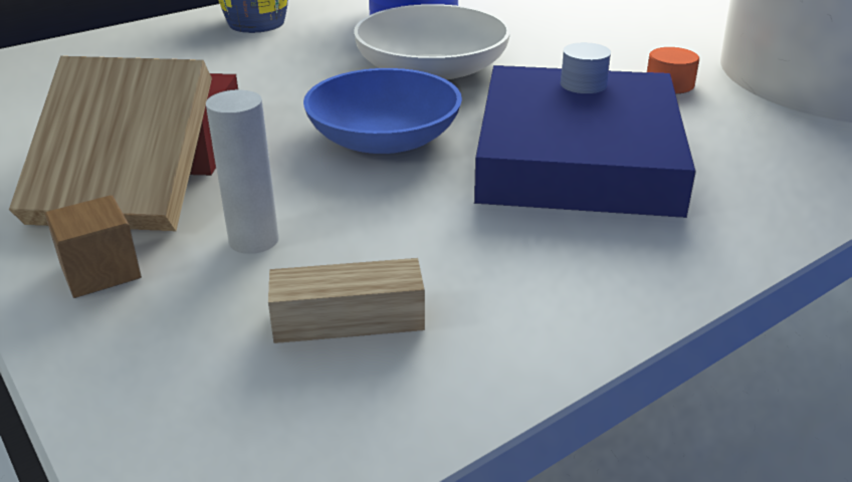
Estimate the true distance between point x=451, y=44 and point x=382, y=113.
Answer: 0.131m.
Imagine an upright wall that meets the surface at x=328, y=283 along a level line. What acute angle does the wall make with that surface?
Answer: 90°.
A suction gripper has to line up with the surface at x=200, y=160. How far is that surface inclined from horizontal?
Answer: 90°.
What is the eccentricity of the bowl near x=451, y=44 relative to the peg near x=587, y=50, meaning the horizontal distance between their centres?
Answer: 0.138m.
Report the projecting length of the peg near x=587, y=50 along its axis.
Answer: 0.022m.
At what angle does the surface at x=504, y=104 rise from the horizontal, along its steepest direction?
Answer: 0°.
